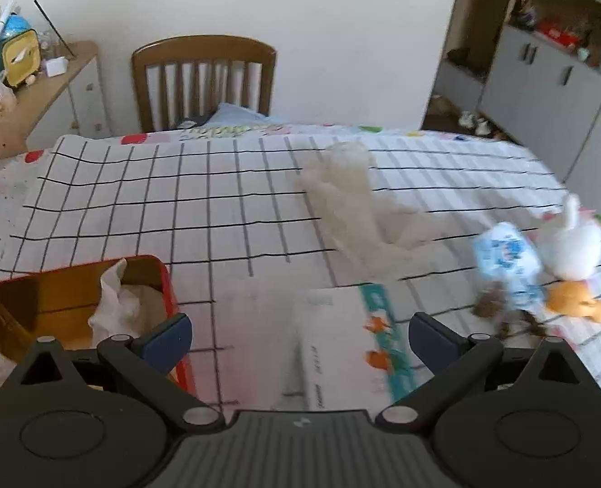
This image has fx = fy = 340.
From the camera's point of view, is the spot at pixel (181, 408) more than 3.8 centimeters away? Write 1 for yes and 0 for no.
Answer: 1
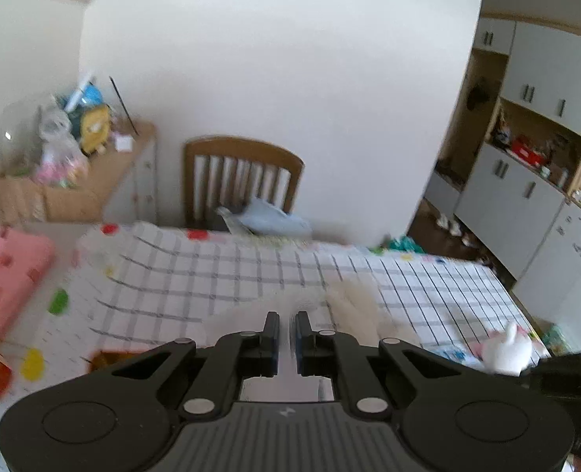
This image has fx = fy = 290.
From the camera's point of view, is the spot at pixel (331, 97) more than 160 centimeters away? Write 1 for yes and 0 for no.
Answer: 0
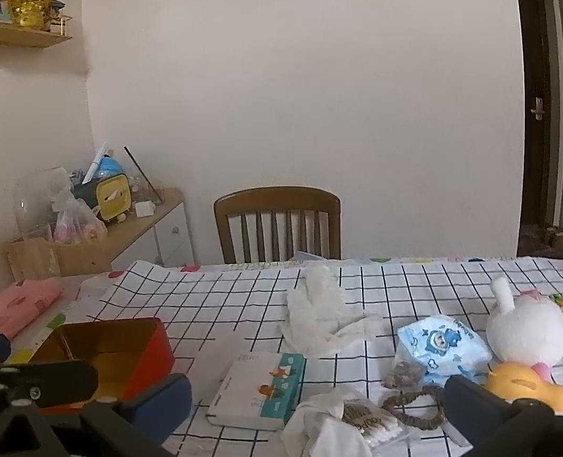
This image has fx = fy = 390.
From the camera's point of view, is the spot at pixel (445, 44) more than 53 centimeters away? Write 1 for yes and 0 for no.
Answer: 1
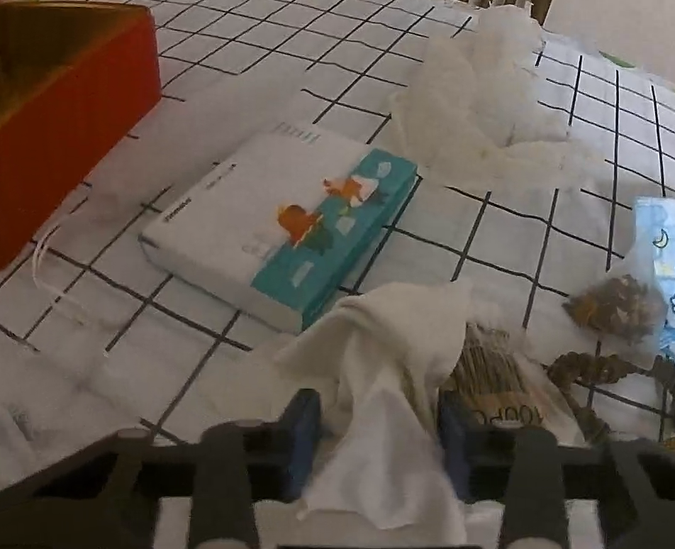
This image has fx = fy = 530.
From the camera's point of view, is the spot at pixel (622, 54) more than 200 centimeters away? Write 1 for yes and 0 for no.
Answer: 0
